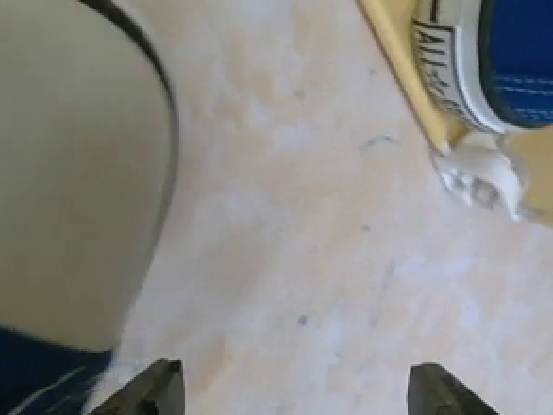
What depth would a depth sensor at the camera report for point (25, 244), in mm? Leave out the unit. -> 107
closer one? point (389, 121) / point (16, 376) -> point (16, 376)
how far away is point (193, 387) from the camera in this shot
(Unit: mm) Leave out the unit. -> 199
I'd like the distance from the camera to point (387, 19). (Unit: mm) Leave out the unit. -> 204
